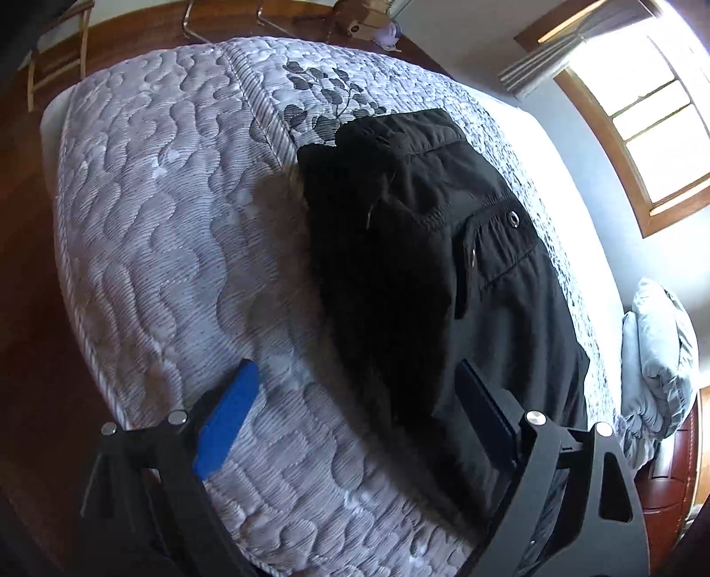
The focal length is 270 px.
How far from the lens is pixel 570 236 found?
68.2cm

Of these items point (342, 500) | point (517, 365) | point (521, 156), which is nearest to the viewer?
point (342, 500)

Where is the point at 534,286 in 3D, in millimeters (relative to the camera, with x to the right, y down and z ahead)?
(130, -4, 170)

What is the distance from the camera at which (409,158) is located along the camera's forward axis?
12.9cm

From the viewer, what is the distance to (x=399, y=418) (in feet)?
0.430

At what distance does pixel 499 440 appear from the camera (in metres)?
0.072

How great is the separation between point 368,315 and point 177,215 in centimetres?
11.1

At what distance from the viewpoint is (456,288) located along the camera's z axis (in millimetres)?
115

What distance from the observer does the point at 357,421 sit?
0.458 ft

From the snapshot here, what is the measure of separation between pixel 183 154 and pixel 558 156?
158.4 cm

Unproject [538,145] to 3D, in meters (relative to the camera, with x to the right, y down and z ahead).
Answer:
(0.785, -0.638, 0.863)

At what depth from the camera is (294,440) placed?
0.118 m

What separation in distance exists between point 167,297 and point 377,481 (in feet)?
0.492

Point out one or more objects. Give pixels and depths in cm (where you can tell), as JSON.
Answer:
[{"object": "rumpled grey comforter", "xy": [657, 356]}, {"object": "window", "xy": [643, 128]}, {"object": "grey quilted bedspread", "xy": [169, 231], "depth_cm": 10.8}, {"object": "black pants", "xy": [425, 276], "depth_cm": 11.7}]

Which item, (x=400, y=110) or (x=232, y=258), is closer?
(x=232, y=258)

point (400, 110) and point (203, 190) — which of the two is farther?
point (400, 110)

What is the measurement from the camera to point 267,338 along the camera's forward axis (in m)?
0.126

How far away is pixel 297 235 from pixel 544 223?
0.613 meters
